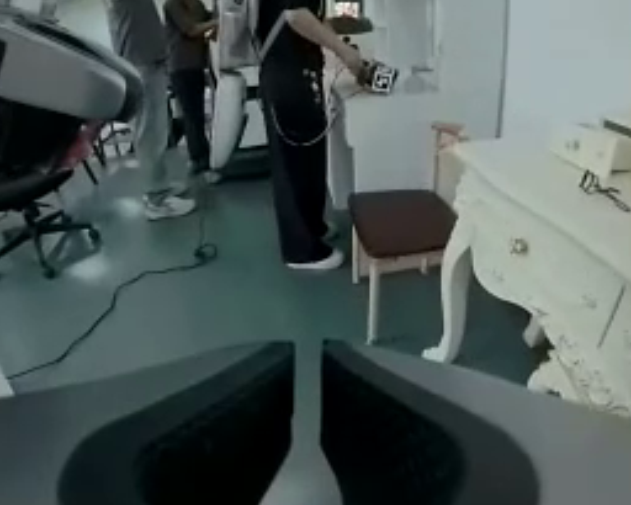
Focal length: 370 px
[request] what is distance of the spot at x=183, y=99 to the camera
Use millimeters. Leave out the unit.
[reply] 2626
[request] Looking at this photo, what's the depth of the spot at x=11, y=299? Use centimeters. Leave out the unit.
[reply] 177
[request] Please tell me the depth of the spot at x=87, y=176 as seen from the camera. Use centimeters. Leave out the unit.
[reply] 320
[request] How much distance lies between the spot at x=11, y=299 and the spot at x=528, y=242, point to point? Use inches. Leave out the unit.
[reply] 94
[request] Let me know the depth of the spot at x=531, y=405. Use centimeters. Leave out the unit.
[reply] 7
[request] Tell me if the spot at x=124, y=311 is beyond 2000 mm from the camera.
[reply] No
